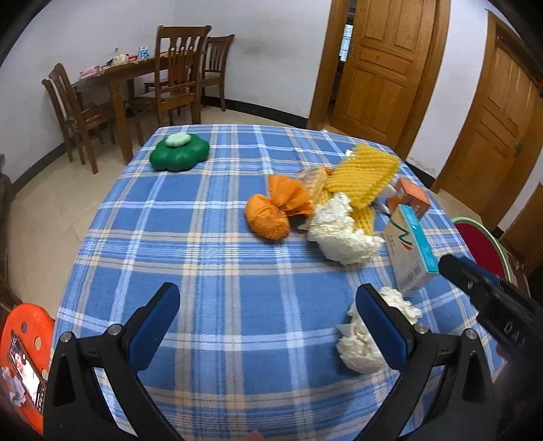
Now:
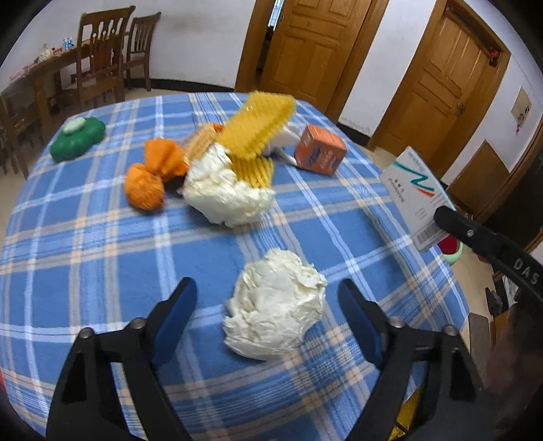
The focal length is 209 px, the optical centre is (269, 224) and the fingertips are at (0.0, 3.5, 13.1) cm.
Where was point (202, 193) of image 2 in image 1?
[331, 235]
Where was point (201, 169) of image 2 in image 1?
[330, 214]
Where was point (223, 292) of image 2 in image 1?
[335, 318]
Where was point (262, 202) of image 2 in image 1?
[375, 248]
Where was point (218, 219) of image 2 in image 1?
[337, 257]
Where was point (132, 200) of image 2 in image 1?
[256, 228]
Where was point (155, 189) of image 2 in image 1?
[281, 222]
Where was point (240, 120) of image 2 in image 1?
[349, 169]
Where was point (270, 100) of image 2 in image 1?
[377, 157]
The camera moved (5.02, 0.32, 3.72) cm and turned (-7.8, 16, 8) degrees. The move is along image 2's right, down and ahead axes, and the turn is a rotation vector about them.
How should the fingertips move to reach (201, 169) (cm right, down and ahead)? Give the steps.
In image 1: (330, 214)
Lens distortion: too large to triangulate
Depth by eye ≈ 14.6 cm
Right of the camera ≈ -5.1 cm
Down from the camera ≈ -4.1 cm
Offset = (right, down, depth) - fingertips = (-5.1, -4.1, 14.6) - (0.0, 3.5, 13.1) = (-5.1, -7.6, 1.5) cm
Between the fingers? no
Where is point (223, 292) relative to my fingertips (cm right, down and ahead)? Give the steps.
In image 1: (335, 318)
Lens distortion: too large to triangulate
Depth by eye ≈ 13.9 cm
Right of the camera ≈ -3.2 cm
Down from the camera ≈ 4.8 cm
Offset = (right, down, depth) - fingertips = (-3.2, 4.8, 13.9) - (0.0, 3.5, 13.1) = (-3.2, 1.3, 0.8) cm
Between the fingers? maybe
